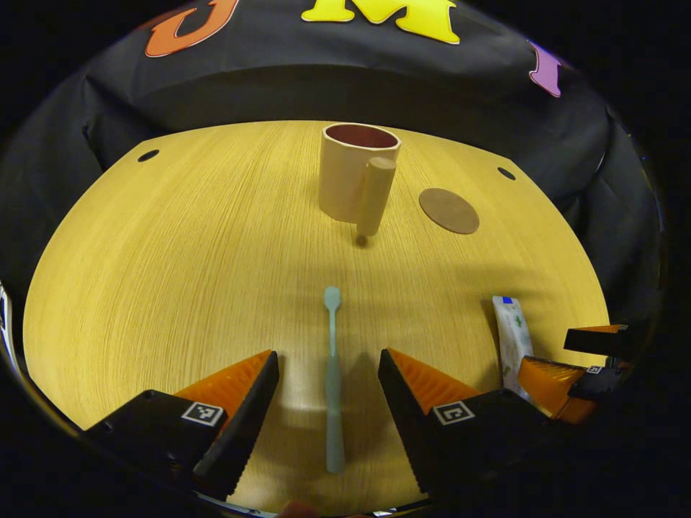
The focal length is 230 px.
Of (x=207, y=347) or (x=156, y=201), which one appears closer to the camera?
(x=207, y=347)

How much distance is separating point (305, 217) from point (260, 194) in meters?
0.069

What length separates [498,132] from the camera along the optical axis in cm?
39.6

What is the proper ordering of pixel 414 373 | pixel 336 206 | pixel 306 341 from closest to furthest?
1. pixel 414 373
2. pixel 306 341
3. pixel 336 206

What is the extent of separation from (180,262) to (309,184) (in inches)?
6.87

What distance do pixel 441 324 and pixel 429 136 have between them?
1.594 ft

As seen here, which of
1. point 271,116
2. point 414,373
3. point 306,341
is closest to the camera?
point 414,373

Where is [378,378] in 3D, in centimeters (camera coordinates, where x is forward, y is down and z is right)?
(13.9, 9.3, 2.4)

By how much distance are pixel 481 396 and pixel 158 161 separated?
533mm

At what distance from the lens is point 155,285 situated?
0.504 ft

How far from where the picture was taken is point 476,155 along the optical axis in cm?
42.8

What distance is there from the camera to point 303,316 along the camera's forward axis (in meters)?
0.162

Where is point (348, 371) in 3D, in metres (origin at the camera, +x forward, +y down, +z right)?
(0.140, 0.087, 0.003)

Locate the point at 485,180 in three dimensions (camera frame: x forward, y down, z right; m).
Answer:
(0.346, -0.166, 0.260)

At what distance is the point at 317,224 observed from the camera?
220mm

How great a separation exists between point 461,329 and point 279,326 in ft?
0.479

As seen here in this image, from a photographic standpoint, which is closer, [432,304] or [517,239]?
[432,304]

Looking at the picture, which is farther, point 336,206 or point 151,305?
point 336,206

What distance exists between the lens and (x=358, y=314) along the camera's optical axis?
0.551 ft

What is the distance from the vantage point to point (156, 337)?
127 mm

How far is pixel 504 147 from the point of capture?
430 millimetres

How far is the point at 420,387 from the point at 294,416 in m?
0.087

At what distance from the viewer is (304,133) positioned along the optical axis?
0.366m
